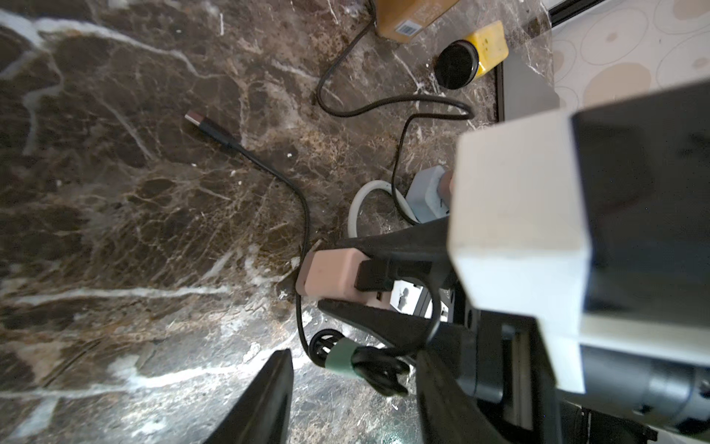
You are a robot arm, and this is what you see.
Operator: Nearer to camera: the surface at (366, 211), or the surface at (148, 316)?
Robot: The surface at (148, 316).
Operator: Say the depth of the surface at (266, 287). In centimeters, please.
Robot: 16.2 centimetres.
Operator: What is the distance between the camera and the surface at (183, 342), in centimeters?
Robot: 13.4 centimetres.
